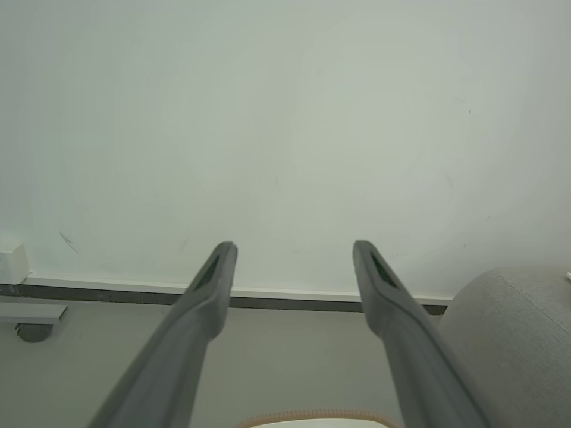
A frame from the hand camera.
depth of pixel (x=492, y=271)
I need it in millimetres. A rough figure will do.
=> roughly 574 mm
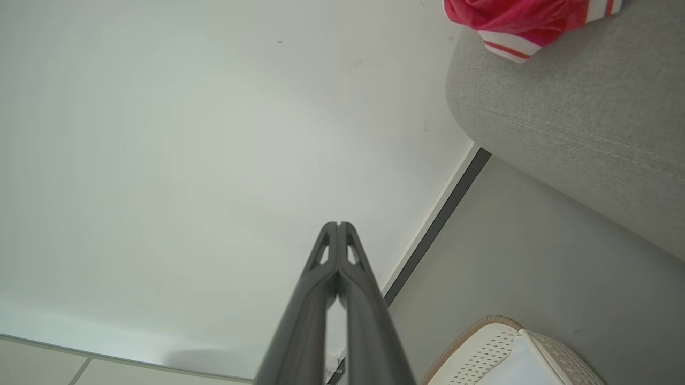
depth of pixel (x=69, y=256)
I need it in millimetres. A rough figure will do.
=> roughly 742 mm
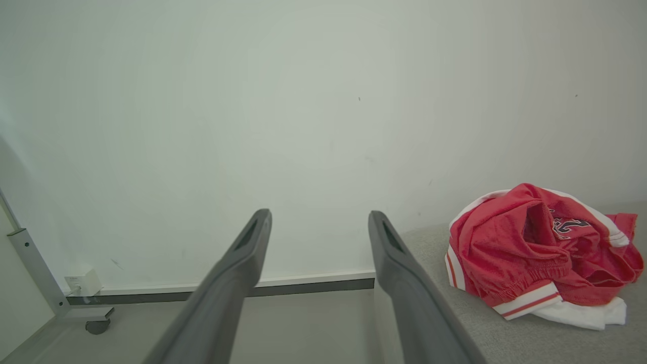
depth of pixel (x=336, y=118)
I need it in millimetres. A rough figure will do.
=> roughly 638 mm
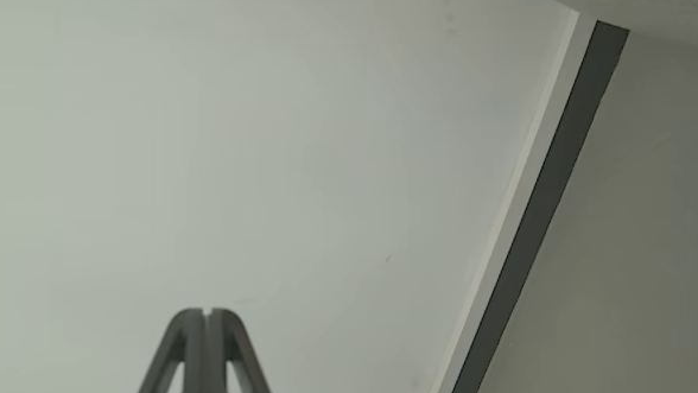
depth of pixel (x=185, y=105)
I need it in millimetres. A rough figure will do.
=> roughly 623 mm
